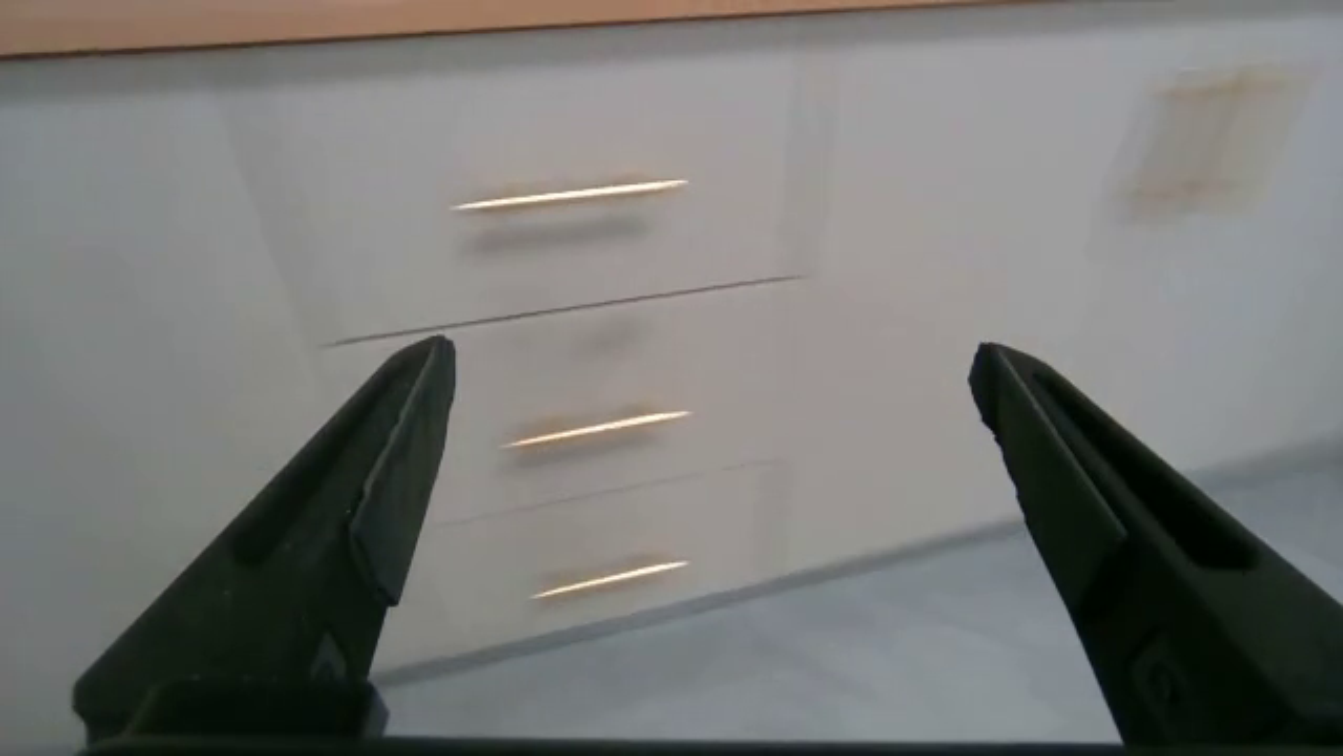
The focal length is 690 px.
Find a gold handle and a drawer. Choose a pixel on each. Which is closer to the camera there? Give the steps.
Gold handle: at (636, 187), depth ≈ 53.4 cm
Drawer: at (393, 129), depth ≈ 46.1 cm
Comparison: 46.1 < 53.4
Answer: drawer
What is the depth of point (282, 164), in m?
0.453
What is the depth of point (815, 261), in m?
0.634
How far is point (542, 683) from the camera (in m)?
0.848
